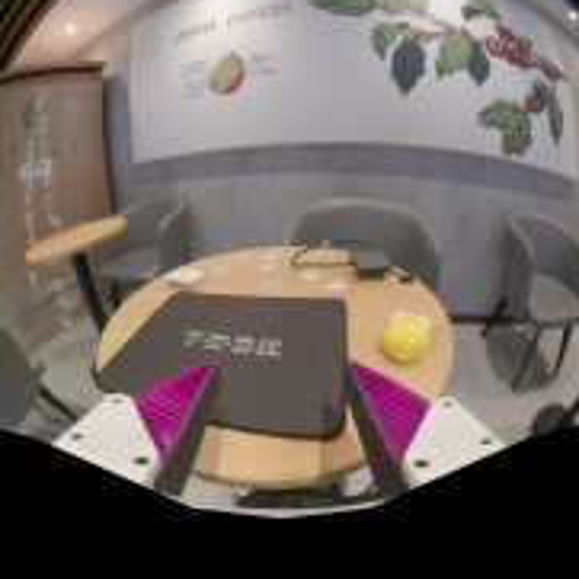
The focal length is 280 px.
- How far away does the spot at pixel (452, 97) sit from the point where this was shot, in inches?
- 37.4 inches
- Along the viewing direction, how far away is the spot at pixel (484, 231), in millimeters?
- 1296 millimeters
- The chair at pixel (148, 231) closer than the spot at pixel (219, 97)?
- no
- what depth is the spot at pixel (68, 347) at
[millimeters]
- 1460 millimeters
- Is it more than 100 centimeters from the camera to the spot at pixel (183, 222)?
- yes
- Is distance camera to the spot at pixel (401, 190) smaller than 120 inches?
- yes
